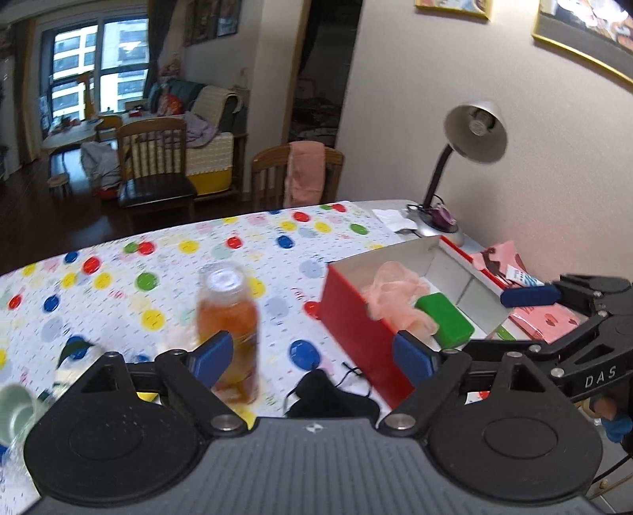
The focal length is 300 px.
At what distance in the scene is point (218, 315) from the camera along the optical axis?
0.786 feet

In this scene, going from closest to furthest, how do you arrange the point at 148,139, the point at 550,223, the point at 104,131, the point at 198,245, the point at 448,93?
the point at 198,245, the point at 550,223, the point at 448,93, the point at 148,139, the point at 104,131

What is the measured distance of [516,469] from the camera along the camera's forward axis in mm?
35

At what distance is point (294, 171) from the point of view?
1146 millimetres

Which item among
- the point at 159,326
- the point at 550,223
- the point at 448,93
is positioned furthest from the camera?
the point at 448,93

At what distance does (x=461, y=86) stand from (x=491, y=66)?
12.4cm

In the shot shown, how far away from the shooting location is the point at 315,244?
2.046ft

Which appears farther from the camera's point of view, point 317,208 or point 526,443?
point 317,208

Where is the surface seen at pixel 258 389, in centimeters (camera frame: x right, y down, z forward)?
(-6.9, 15.9, 34.5)

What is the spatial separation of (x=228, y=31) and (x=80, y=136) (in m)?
1.780

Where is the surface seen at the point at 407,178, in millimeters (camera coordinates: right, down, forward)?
(332, -300, 988)

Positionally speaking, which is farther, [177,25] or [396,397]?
[177,25]

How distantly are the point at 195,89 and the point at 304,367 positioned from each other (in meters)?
2.788

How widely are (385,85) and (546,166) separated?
2.088 feet

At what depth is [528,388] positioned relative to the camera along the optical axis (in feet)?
0.226

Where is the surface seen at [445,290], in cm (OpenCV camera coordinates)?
(26.2, 5.4, 54.7)

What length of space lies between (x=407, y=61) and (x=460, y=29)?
23.9 centimetres

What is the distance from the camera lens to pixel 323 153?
1154mm

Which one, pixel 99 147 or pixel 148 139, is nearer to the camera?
pixel 148 139

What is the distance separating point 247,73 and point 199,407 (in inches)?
86.55

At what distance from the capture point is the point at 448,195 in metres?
0.868

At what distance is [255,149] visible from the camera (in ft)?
6.679

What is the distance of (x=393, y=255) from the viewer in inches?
19.01
